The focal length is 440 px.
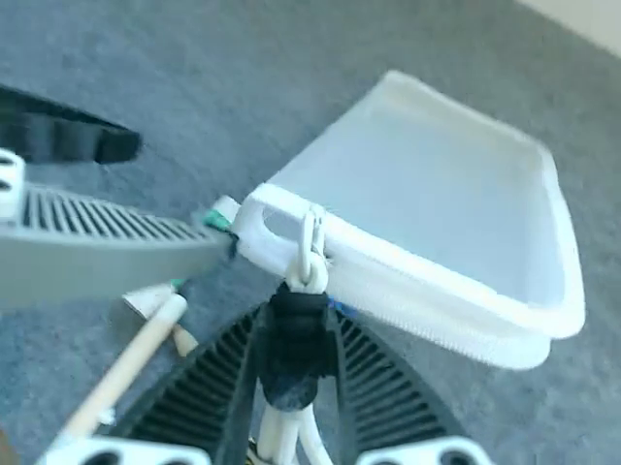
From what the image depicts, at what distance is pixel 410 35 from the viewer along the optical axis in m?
0.38

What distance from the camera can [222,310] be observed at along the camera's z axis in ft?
0.79

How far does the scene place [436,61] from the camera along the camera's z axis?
0.36 m

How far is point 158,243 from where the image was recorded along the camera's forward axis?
0.385ft

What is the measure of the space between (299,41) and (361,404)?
0.34 meters

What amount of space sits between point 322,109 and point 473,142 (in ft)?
0.36

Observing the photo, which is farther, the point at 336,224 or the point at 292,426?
the point at 336,224

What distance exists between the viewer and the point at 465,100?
1.122 ft

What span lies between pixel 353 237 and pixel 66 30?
0.34 meters

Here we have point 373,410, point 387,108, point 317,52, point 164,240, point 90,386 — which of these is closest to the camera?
point 373,410

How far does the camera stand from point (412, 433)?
0.260ft

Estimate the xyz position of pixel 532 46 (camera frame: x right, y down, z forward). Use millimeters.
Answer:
(185, -163, 385)

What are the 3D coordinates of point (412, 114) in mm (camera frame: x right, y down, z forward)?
(66, -86, 317)

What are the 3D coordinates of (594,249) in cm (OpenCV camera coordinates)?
(17.4, 1.1, 27.9)

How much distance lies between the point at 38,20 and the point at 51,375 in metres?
0.30

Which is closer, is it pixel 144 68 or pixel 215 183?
pixel 215 183

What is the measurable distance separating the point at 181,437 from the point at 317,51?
0.34 meters

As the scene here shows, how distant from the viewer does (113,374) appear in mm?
210

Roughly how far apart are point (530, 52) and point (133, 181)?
340mm

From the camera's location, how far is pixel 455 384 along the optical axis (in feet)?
0.75

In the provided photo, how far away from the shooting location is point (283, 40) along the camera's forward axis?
365 millimetres

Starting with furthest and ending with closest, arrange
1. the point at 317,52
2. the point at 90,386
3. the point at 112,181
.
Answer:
the point at 317,52, the point at 112,181, the point at 90,386

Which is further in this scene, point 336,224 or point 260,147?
point 260,147
